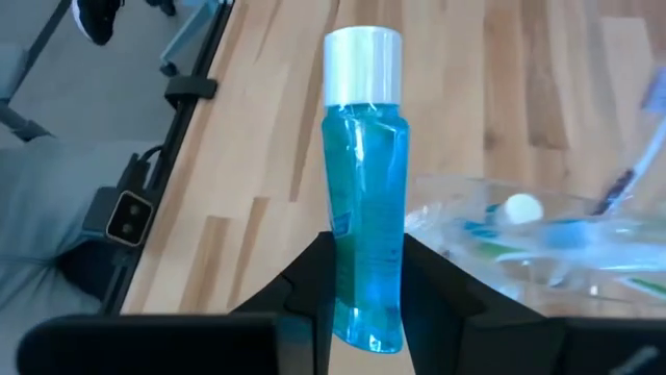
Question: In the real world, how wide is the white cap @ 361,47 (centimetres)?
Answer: 2.2 centimeters

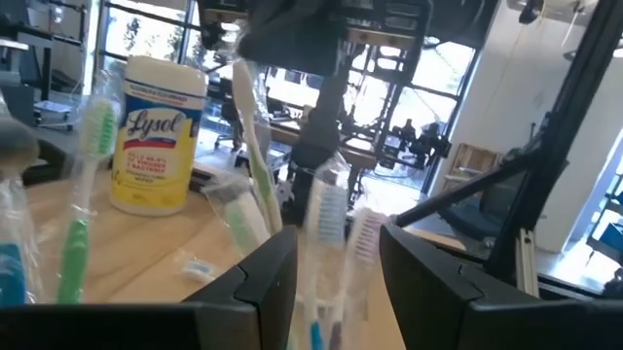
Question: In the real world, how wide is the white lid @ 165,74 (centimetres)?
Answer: 3.4 centimeters

